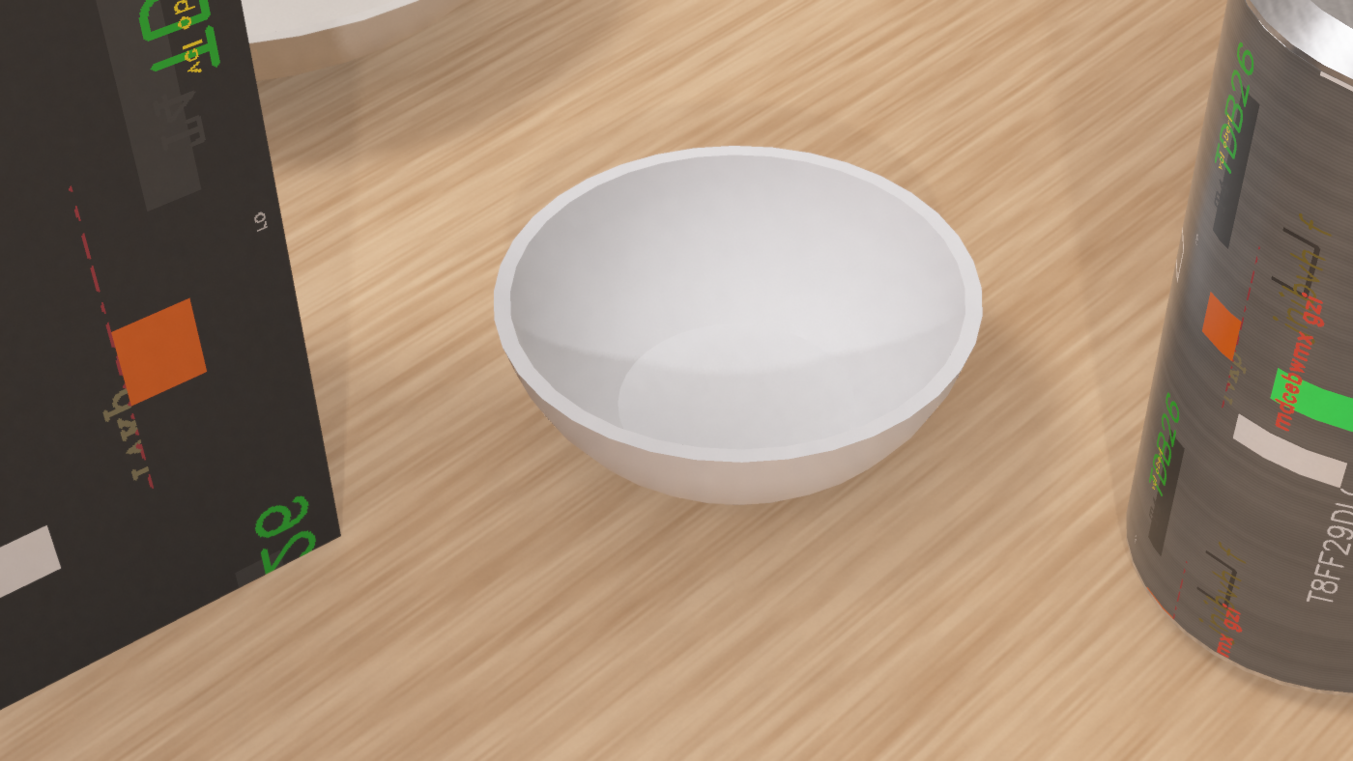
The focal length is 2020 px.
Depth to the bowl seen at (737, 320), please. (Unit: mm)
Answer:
About 399 millimeters.
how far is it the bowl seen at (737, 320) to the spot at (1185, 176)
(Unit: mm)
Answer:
About 111 millimeters.
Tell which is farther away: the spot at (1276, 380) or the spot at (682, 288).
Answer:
The spot at (682, 288).
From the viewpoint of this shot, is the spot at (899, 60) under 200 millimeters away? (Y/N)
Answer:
N.
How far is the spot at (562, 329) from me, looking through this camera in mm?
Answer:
About 382 millimeters.
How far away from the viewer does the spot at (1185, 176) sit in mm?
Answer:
About 439 millimeters.
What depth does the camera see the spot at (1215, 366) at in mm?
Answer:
About 305 millimeters.
